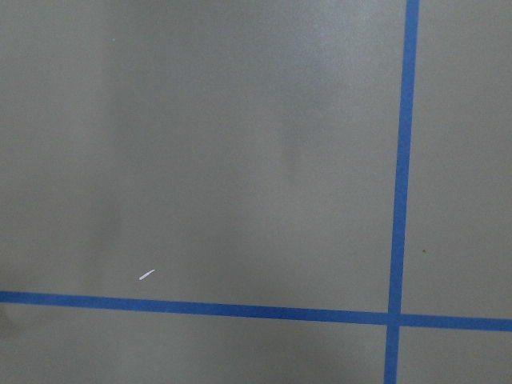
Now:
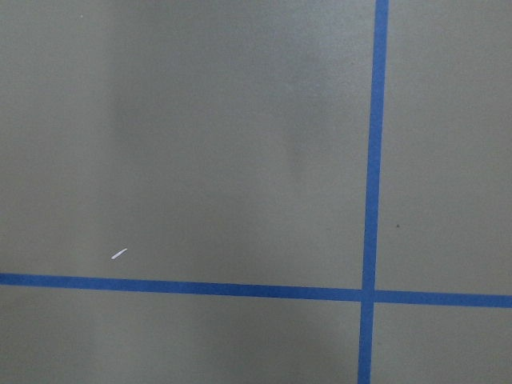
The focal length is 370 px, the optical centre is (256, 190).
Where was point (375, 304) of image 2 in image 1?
[401, 328]
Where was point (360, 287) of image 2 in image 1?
[386, 311]
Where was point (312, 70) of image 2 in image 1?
[340, 93]
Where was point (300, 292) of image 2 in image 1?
[325, 315]
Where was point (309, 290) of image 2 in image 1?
[334, 313]
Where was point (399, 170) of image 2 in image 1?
[426, 194]
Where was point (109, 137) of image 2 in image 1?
[135, 156]
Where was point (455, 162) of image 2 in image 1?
[482, 186]
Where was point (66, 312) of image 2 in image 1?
[89, 332]
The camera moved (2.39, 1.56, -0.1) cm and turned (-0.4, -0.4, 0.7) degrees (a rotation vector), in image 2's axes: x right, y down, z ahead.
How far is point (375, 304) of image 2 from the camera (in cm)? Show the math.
In image 1: (401, 328)
Lens distortion: small
Corrected for the turn = (401, 328) rotated by (0.4, 0.4, -0.7) degrees = (405, 324)
Shift in x = 405 - 375 = 30 px
Pixels from centre = 405 - 256 = 149 px
Depth = (focal length * move right - pixels from centre * move ahead) / shift = (370 * 2.39 - 149 * (-0.1)) / 30 = (884.3 - (-14.9)) / 30 = 899.2 / 30 = 30.0 cm
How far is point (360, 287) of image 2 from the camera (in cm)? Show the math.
In image 1: (386, 311)
Lens distortion: small
Corrected for the turn = (386, 311) rotated by (0.4, 0.4, -0.7) degrees = (390, 307)
Shift in x = 390 - 360 = 30 px
Pixels from centre = 390 - 256 = 134 px
Depth = (focal length * move right - pixels from centre * move ahead) / shift = (370 * 2.39 - 134 * (-0.1)) / 30 = (884.3 - (-13.4)) / 30 = 897.7 / 30 = 29.9 cm
